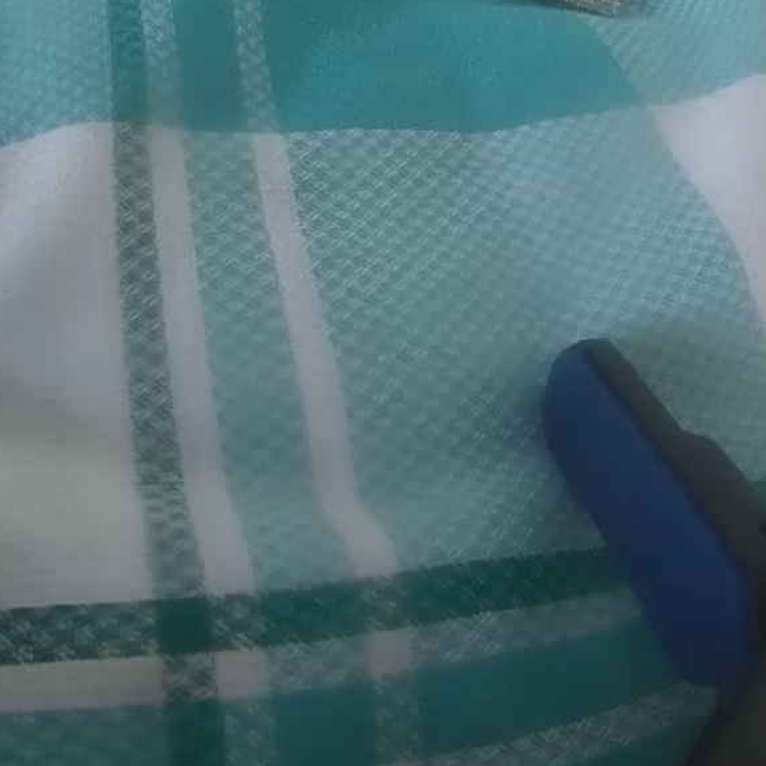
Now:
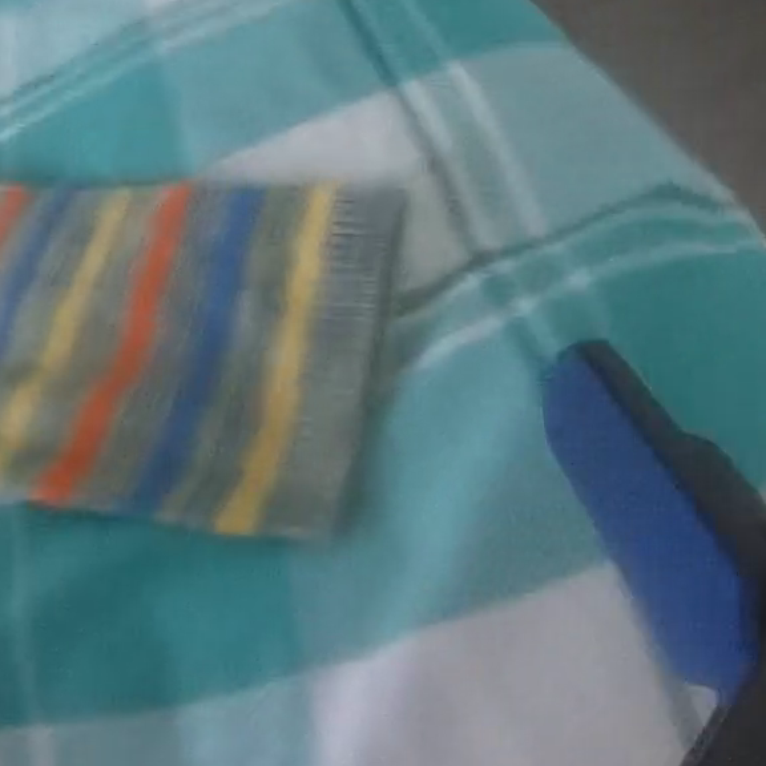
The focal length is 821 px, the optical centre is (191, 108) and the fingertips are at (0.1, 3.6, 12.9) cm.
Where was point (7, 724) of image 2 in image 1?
[212, 122]
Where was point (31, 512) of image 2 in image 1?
out of view
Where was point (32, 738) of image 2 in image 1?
[257, 147]
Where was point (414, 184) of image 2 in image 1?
out of view
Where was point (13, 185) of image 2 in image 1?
out of view
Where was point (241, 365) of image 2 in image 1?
out of view
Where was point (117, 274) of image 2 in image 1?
out of view
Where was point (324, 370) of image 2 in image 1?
out of view
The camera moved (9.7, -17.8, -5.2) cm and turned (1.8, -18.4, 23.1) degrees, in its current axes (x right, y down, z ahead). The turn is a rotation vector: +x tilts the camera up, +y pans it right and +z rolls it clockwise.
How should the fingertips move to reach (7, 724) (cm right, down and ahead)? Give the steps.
In image 1: (212, 122)
Lens distortion: too large to triangulate
Depth ≈ 18.0 cm
Right of the camera ≈ -5.2 cm
Down from the camera ≈ 17.5 cm
From the fingertips = (right, down, depth) - fingertips = (-5.2, 17.5, 18.0) - (0.1, 3.6, 12.9) = (-5.3, 13.9, 5.1) cm
Between the fingers? no
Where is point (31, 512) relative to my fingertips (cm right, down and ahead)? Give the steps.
In image 1: out of view, so can't triangulate
Depth ≈ 22.8 cm
Right of the camera ≈ -4.9 cm
Down from the camera ≈ 12.5 cm
From the fingertips = (right, down, depth) - fingertips = (-4.9, 12.5, 22.8) - (0.1, 3.6, 12.9) = (-5.0, 8.9, 9.9) cm
Between the fingers? no
